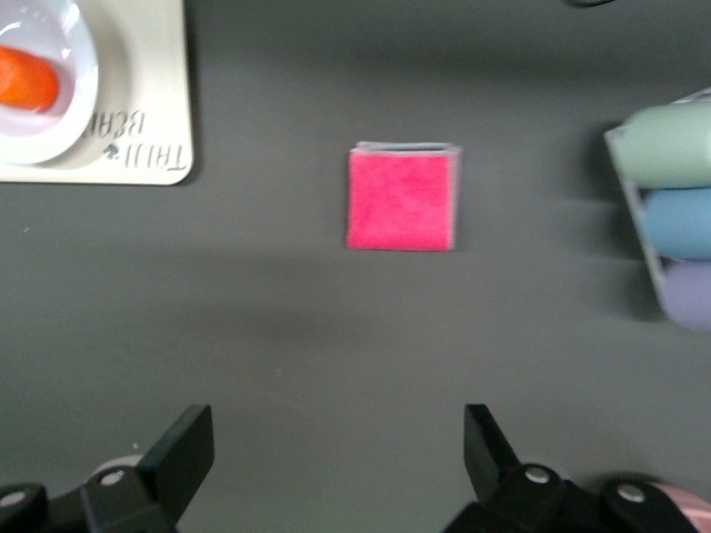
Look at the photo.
(1) How far away does the pink cloth seen at (400, 200) sit from the point where this was shot, in centimetres? Round it. Answer in a sentence.
Solution: The range from the camera to the pink cloth seen at (400, 200) is 49 cm.
(2) How far away does the plate seen at (78, 102) sit from the point where this was shot, in centimetres? Round it. Answer in a sentence.
Solution: The range from the camera to the plate seen at (78, 102) is 49 cm.
(3) How far away does the surface at (531, 425) sit from the point where this was shot, in centimetres? Round it. Answer in a sentence.
Solution: The range from the camera to the surface at (531, 425) is 55 cm.
(4) How far away does the surface at (598, 461) sit from the point where this was shot, in centimetres? Round it. Answer in a sentence.
Solution: The range from the camera to the surface at (598, 461) is 55 cm.
